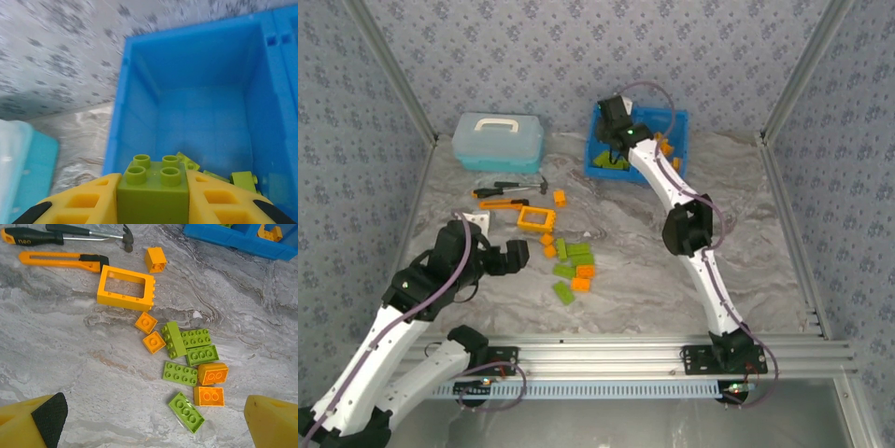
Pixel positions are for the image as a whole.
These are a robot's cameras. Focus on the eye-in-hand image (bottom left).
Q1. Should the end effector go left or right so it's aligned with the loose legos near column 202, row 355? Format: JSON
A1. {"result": "right"}

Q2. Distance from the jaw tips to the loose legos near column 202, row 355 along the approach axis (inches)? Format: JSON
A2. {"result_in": 9.2}

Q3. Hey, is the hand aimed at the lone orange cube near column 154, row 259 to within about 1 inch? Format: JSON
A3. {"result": false}

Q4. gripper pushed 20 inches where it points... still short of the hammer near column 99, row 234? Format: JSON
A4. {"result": false}

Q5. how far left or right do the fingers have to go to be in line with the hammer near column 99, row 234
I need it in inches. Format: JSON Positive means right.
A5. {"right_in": -4.5}

